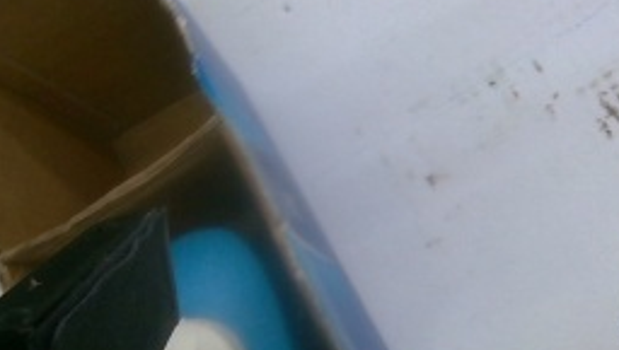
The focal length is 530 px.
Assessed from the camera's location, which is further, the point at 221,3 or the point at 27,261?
the point at 221,3

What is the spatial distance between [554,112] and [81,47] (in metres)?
0.280

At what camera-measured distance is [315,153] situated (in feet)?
1.157

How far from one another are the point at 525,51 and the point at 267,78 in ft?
0.570

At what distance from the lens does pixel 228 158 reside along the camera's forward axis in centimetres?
21.9

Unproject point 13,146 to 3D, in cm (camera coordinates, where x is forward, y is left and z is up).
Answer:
(24.8, 13.2, 1.2)

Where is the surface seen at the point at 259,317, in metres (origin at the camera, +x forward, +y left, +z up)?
(0.175, 0.016, -0.048)

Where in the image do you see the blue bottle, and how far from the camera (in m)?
(238, 331), 0.166 m

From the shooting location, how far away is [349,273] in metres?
0.336

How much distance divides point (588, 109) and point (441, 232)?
12.5 centimetres

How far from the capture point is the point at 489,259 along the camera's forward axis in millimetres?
324

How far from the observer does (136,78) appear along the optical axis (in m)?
0.320

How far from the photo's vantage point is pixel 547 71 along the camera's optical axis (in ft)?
1.110

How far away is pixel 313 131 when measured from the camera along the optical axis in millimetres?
356

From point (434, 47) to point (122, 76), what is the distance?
196mm

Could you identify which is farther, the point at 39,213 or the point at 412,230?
the point at 412,230

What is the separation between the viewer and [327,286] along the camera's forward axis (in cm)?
22.0

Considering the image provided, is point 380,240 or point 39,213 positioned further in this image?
point 380,240
